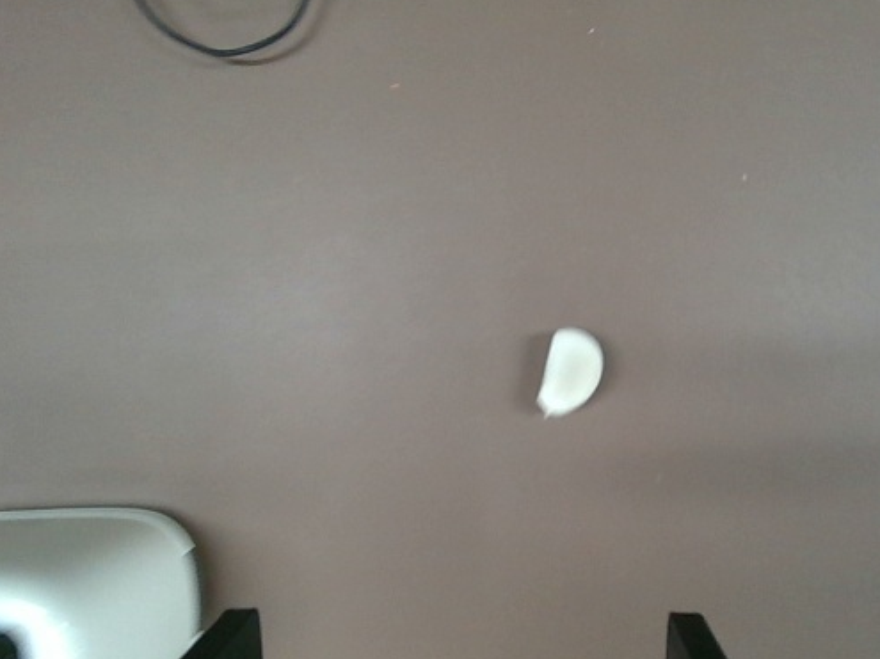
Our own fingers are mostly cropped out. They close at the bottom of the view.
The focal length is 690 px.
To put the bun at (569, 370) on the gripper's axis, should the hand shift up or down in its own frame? Up.
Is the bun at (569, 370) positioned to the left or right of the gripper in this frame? Right.
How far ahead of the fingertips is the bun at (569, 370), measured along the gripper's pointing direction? 0.374 metres.
